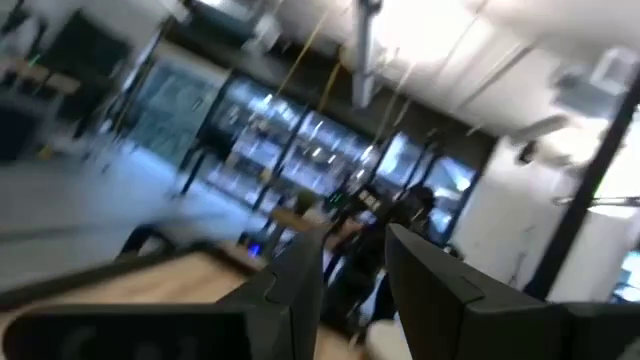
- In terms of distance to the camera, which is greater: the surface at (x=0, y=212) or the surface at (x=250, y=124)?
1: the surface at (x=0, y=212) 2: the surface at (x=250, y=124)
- 2
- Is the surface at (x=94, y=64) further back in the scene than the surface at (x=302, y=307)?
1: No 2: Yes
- 2
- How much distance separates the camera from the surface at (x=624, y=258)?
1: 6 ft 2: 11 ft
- 2
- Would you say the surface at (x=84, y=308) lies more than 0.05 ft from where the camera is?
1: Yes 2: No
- 1
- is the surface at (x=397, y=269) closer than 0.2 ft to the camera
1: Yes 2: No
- 2
